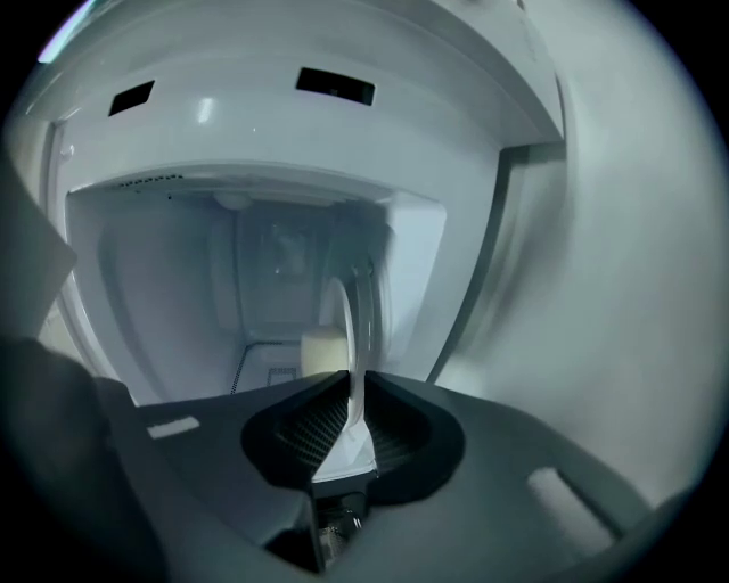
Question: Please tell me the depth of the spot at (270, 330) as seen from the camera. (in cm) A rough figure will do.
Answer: 33

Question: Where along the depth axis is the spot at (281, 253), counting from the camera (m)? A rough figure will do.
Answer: 0.27

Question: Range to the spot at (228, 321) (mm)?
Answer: 262

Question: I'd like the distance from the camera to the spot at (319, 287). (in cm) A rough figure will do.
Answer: 33

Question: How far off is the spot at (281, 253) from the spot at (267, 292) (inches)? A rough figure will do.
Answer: 3

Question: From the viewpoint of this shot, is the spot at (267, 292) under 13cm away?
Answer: No.

